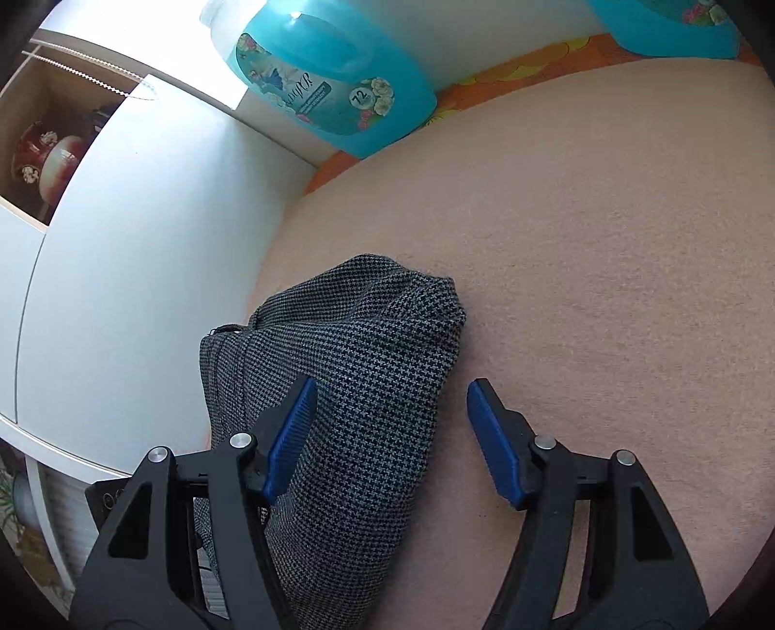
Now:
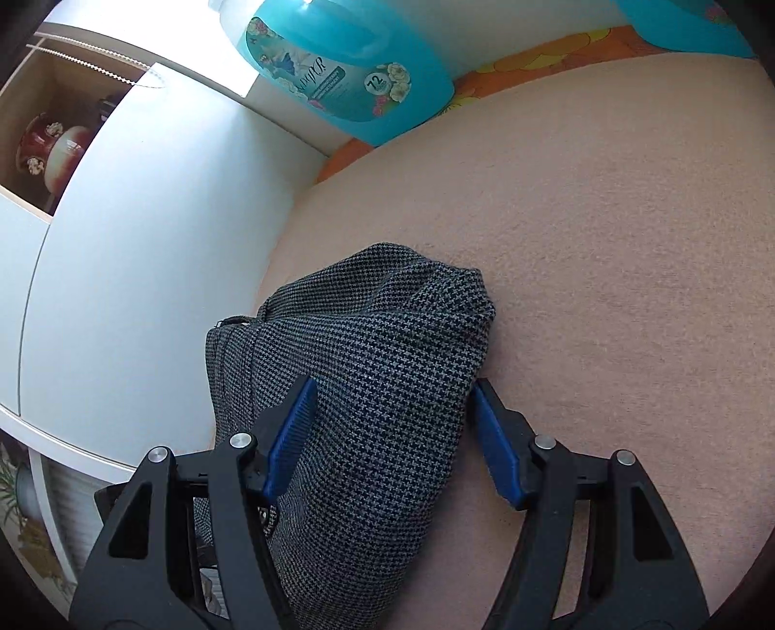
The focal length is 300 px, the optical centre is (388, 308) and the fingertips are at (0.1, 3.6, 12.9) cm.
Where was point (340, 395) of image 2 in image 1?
[324, 395]
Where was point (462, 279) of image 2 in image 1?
[435, 287]
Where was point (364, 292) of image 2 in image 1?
[348, 301]
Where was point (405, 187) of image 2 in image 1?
[388, 199]
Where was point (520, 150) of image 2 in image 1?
[497, 162]
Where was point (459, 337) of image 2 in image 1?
[431, 341]
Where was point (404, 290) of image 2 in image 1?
[384, 298]
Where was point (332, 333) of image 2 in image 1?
[316, 339]
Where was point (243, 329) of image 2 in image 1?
[235, 337]
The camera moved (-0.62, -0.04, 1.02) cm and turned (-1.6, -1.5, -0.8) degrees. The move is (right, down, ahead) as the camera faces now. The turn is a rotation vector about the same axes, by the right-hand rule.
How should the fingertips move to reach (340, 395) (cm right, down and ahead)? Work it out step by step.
Same point in image 1: (324, 395)
Lens distortion: too large to triangulate
Depth ≈ 11.2 cm
Right of the camera ≈ -1.9 cm
Down from the camera ≈ 3.4 cm
Offset = (right, down, depth) - fingertips = (-1.9, 3.4, 11.2) - (0.1, 3.6, 12.9) = (-2.0, -0.2, -1.7) cm
If I closed now, would that point be between the fingertips? yes
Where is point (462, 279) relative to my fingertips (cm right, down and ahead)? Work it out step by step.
Same point in image 1: (435, 287)
Lens distortion: too large to triangulate
Depth ≈ 11.9 cm
Right of the camera = (x - centre x) · depth / focal length = (462 - 388) · 11.9 / 300 = 2.9 cm
Down from the camera = (y - centre y) · depth / focal length = (279 - 308) · 11.9 / 300 = -1.2 cm
Offset = (right, down, depth) - fingertips = (2.9, -1.2, 11.9) - (0.1, 3.6, 12.9) = (2.8, -4.8, -1.0) cm
If I closed now, would that point be between the fingertips? no
